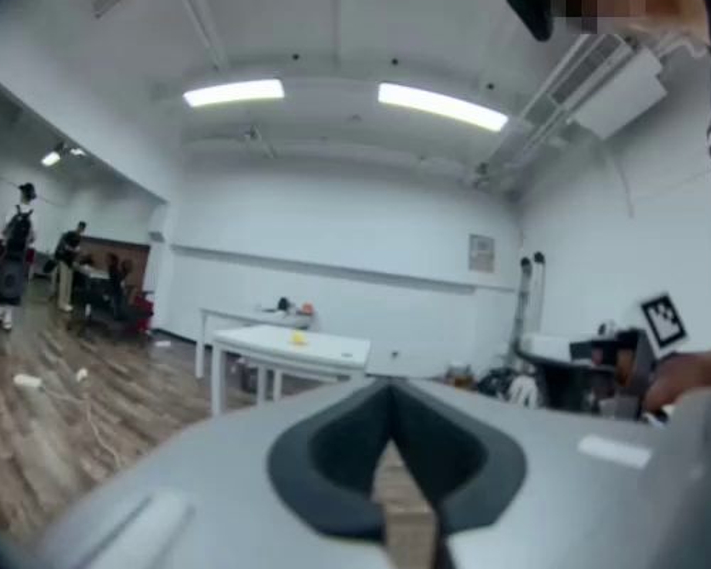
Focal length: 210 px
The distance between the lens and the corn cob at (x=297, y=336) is 1.22 metres.
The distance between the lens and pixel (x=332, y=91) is 2.00 metres.
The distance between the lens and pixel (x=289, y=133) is 2.66 metres.
